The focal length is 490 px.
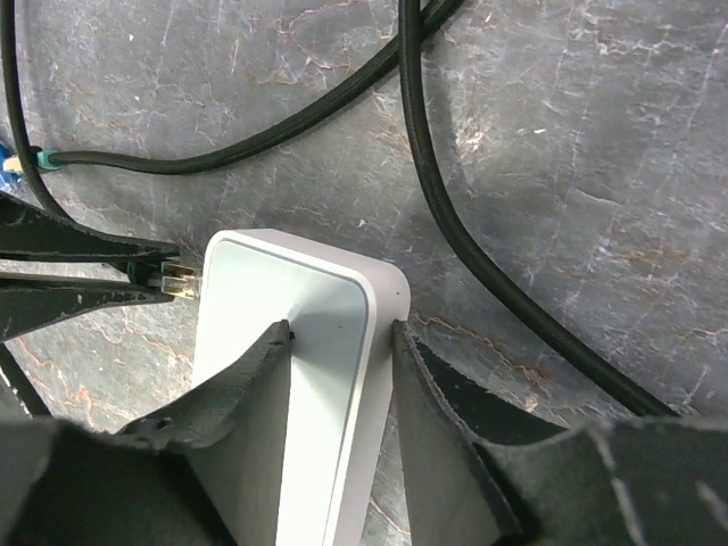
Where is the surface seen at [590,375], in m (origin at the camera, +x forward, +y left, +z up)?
(0.127, -0.058, -0.026)

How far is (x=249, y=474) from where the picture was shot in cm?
7.6

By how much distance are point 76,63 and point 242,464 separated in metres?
0.24

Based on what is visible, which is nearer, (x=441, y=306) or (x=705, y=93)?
(x=705, y=93)

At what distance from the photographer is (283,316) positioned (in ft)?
0.49

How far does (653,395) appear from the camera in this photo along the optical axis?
0.12m

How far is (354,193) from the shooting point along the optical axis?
160mm

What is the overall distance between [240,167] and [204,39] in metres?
0.05

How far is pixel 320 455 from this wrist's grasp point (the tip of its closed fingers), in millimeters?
39

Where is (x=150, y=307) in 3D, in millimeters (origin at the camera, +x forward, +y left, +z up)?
(223, 99, -16)

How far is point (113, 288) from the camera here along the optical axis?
0.17 metres

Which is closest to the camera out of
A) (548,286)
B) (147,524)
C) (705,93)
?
(147,524)

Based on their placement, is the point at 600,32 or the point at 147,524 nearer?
the point at 147,524

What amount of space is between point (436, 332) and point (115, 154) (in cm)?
17.0

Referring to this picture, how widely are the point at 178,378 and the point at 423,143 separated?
0.15m

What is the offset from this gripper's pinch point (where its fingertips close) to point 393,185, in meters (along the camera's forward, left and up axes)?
(0.004, -0.015, 0.045)

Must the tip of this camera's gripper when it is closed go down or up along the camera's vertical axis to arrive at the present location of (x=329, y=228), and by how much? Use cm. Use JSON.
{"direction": "up", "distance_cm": 3.3}

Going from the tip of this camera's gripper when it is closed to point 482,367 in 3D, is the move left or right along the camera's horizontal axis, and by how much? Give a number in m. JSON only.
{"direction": "right", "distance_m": 0.041}

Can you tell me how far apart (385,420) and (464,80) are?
104 millimetres

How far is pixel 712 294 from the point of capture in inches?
4.50

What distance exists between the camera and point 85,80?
0.761 feet

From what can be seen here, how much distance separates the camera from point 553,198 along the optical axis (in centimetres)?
13.0

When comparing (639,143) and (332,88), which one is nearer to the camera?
(639,143)

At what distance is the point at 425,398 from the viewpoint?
8.7 cm

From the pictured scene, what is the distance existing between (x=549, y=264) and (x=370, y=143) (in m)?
0.07

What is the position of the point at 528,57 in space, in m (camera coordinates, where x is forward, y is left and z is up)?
(0.129, -0.043, 0.056)

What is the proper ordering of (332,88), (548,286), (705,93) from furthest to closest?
(332,88), (548,286), (705,93)
